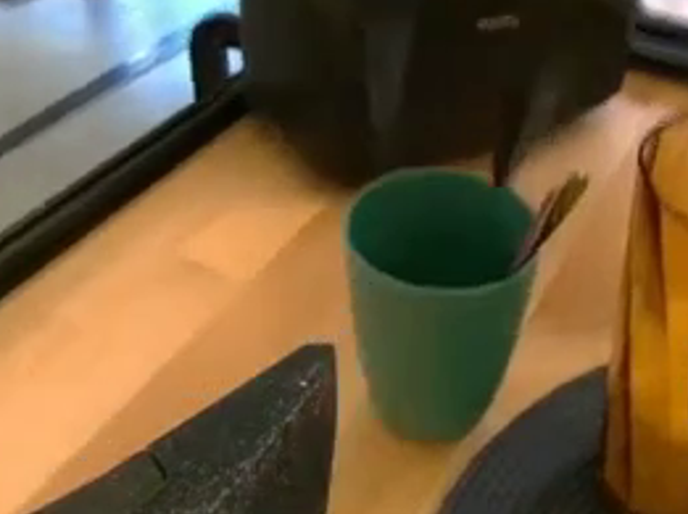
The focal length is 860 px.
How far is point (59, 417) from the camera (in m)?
0.375
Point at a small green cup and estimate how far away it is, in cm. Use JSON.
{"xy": [433, 233], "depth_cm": 36.1}
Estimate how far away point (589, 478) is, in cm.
36.2
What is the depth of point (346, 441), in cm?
37.4
